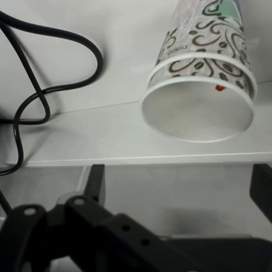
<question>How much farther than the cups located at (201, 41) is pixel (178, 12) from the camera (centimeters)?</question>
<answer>Around 4.8 cm.</answer>
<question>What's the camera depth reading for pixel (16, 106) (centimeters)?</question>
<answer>Around 53.7 cm.</answer>
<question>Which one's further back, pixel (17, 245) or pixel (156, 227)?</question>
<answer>Pixel (156, 227).</answer>
